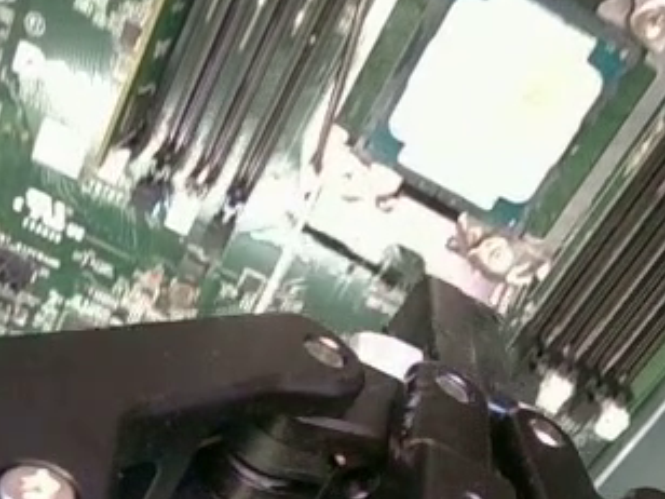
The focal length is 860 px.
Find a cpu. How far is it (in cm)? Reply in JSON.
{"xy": [497, 91], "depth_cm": 21.4}
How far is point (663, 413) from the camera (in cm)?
26.1
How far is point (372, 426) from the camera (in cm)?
11.9
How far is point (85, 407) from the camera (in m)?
0.081
